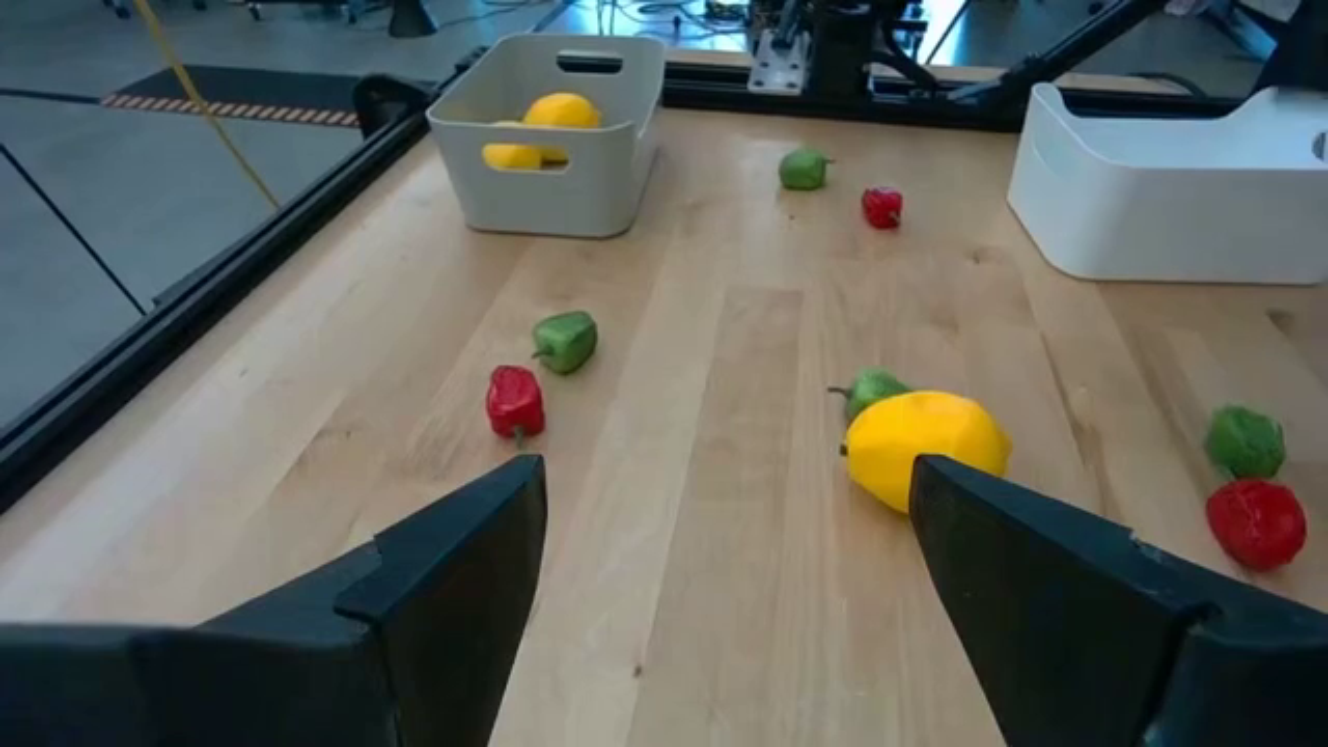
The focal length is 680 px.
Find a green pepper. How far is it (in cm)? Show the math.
Pixel: (569, 330)
Edge pixels: (534, 342), (596, 342)
Apparent size = 596 - 534 = 62 px
Real size ~ 3.4 cm
Depth = focal length * real size / apparent size = 680 * 3.4 / 62 = 37.3 cm
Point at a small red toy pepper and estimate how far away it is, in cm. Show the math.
Pixel: (513, 403)
Edge pixels: (486, 410), (539, 401)
Apparent size = sqrt((539 - 486)**2 + (410 - 401)**2) = 54 px
Real size ~ 2.6 cm
Depth = focal length * real size / apparent size = 680 * 2.6 / 54 = 32.7 cm
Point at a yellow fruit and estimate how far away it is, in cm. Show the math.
Pixel: (916, 424)
Edge pixels: (849, 474), (990, 418)
Apparent size = sqrt((990 - 849)**2 + (474 - 418)**2) = 152 px
Real size ~ 6.3 cm
Depth = focal length * real size / apparent size = 680 * 6.3 / 152 = 28.2 cm
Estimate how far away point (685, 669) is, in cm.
25.2
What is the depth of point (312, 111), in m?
2.973
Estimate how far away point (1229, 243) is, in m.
0.410
